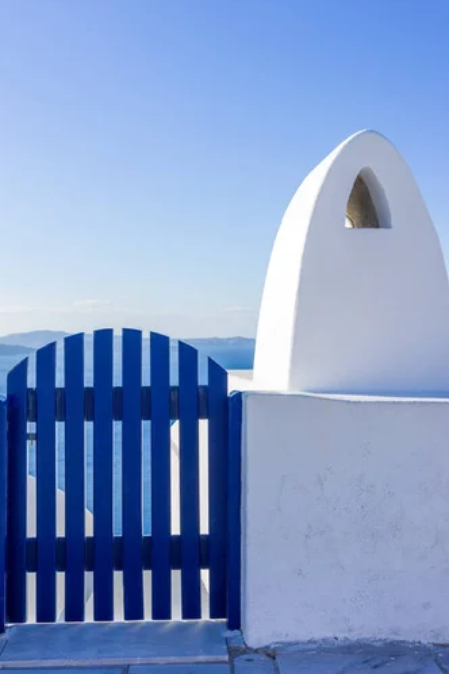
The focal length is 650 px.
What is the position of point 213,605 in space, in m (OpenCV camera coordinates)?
(-0.07, 1.57, 3.87)

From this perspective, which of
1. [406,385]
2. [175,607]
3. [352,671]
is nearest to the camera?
[352,671]

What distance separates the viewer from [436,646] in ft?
12.4

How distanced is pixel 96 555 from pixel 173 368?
117 centimetres

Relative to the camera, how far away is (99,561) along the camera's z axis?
381 centimetres

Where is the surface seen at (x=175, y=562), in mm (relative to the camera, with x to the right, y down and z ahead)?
(-289, 1319, 3867)

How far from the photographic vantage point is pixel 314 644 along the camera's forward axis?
3.73 m

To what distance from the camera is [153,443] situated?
3.79 meters

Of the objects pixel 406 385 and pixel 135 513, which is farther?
pixel 406 385

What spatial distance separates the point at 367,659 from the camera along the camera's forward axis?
3582 mm

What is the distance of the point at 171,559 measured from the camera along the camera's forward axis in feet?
12.7

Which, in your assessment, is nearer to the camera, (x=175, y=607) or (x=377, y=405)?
(x=377, y=405)

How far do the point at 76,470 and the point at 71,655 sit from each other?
3.12 feet

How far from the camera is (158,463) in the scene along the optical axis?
380 cm

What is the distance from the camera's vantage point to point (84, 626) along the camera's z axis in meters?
3.81

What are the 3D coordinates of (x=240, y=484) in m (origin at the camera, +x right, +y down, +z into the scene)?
(0.09, 0.84, 3.78)

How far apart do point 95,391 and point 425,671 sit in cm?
230

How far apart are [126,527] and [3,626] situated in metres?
0.85

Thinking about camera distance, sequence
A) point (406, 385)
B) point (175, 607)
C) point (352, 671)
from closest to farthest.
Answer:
point (352, 671), point (406, 385), point (175, 607)

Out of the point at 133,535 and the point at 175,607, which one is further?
the point at 175,607

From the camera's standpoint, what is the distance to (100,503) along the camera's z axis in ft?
12.4

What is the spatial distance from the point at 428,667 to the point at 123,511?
182cm

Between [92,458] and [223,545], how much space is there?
0.92m
